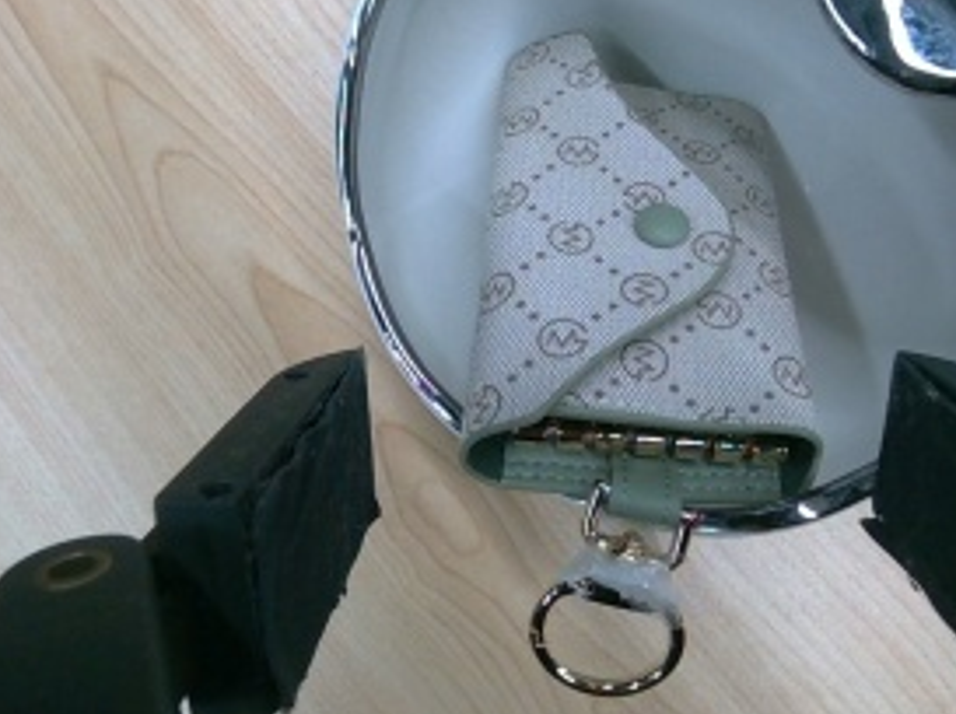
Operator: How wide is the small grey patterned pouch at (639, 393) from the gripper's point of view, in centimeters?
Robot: Looks like 5.8cm.
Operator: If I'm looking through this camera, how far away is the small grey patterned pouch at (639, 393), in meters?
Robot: Roughly 0.131m.
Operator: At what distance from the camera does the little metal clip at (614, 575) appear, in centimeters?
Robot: Somewhere near 13.3cm.
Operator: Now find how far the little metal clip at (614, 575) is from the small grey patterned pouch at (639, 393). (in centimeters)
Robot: About 3.2cm, straight-line.
